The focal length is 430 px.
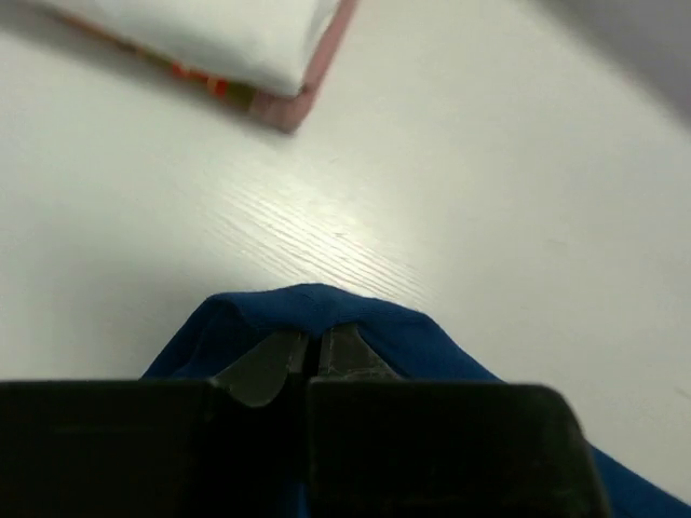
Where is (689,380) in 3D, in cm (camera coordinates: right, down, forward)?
(34.9, 11.6, 41.6)

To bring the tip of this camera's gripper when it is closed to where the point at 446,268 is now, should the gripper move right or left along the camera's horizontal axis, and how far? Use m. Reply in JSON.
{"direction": "right", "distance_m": 0.099}

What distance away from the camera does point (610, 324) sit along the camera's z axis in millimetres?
399

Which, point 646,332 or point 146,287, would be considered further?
point 646,332

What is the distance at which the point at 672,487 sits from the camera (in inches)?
16.14

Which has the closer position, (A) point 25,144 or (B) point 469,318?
(A) point 25,144

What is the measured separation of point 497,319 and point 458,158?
0.147 metres

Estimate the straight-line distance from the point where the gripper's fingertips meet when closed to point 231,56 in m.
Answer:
0.173

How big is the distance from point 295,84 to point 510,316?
0.876 ft

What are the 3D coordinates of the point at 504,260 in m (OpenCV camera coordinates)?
(0.149, -0.002, 0.377)

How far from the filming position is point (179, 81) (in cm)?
32.4

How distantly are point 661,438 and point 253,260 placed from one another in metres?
0.425

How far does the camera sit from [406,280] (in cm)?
35.9

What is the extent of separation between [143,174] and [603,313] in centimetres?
42.2

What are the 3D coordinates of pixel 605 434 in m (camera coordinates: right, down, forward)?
(0.253, 0.162, 0.396)

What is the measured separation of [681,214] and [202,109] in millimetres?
463

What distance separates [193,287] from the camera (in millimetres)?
325

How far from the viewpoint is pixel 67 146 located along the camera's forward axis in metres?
0.308

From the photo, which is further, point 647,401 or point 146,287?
point 647,401

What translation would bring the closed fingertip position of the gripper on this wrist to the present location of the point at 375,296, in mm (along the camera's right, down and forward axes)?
(37, 11, 203)

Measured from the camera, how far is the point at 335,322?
0.388 ft

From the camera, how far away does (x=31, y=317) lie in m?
0.302

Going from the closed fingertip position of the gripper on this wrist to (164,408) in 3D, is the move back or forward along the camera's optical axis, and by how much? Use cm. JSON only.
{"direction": "back", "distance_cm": 11.6}

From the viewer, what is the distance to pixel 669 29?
36.6 cm

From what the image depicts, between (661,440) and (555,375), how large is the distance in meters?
0.137
